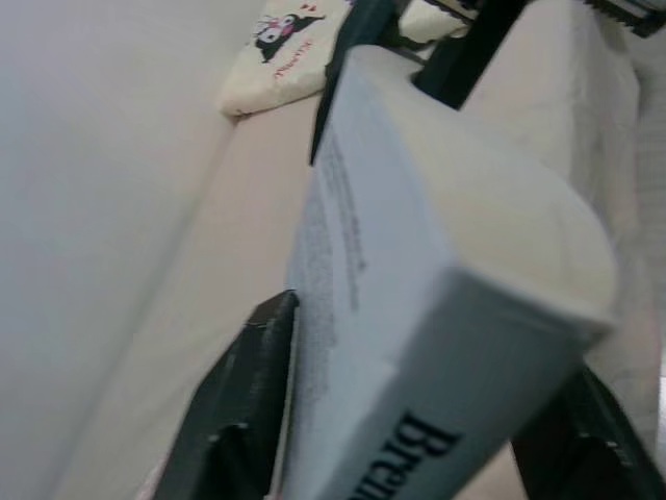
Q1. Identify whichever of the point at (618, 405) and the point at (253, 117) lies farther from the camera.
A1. The point at (253, 117), by depth.

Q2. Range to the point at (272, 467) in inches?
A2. I'd say 2.9 in.

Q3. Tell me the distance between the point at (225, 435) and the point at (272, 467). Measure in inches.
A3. Just about 0.6 in.

